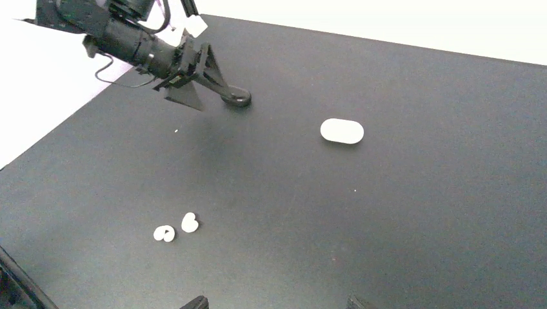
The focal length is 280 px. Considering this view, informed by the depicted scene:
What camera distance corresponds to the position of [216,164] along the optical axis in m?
0.466

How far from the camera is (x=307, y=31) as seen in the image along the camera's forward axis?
68.4 centimetres

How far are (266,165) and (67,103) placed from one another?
1.828ft

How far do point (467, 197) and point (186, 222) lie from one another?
0.387m

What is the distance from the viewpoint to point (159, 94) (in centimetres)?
61.3

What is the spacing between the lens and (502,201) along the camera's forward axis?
0.355 meters

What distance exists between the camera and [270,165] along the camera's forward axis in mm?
447

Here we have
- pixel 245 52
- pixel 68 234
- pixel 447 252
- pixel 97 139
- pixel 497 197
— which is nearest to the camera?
pixel 447 252

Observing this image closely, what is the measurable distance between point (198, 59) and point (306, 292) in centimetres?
35.9

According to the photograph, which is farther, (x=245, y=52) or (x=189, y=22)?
(x=245, y=52)

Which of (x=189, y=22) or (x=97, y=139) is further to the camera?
(x=97, y=139)

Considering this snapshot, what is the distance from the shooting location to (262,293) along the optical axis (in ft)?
1.091

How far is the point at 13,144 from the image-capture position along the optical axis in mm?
609

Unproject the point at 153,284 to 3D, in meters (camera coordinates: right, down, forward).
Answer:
(-0.151, 0.168, 0.359)

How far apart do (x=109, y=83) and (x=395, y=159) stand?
72.6 centimetres

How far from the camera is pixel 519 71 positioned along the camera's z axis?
19.35 inches

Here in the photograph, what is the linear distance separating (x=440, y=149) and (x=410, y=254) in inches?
6.93

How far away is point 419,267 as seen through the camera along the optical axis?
323mm

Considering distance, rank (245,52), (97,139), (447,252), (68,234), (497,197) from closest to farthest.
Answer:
(447,252)
(497,197)
(68,234)
(97,139)
(245,52)

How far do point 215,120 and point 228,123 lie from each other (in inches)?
1.20

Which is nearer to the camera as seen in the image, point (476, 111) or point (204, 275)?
point (204, 275)

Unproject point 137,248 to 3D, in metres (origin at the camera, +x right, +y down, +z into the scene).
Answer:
(-0.189, 0.132, 0.395)

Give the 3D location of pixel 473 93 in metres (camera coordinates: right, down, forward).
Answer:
(0.350, -0.106, 0.475)
